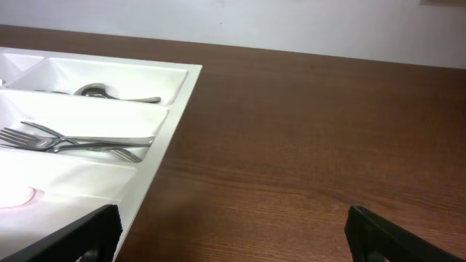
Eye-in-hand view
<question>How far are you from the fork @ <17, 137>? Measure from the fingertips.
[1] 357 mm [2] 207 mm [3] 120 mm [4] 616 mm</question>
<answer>[1]</answer>
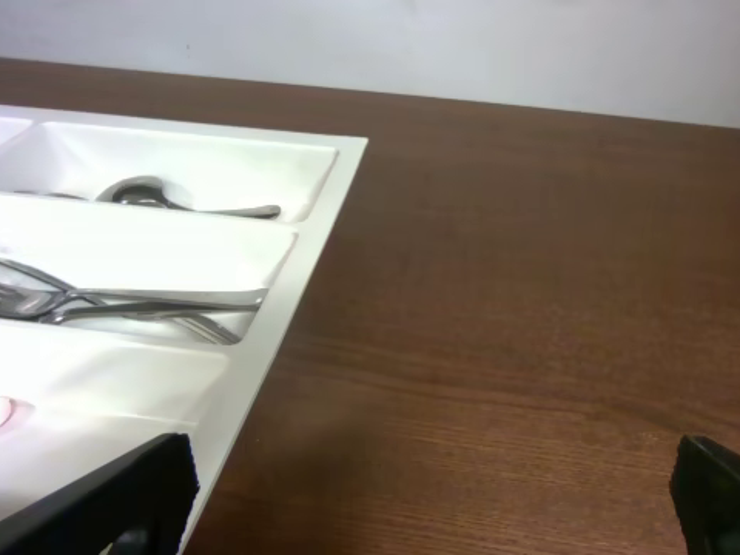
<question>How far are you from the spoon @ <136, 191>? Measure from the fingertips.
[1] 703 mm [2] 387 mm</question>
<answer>[2]</answer>
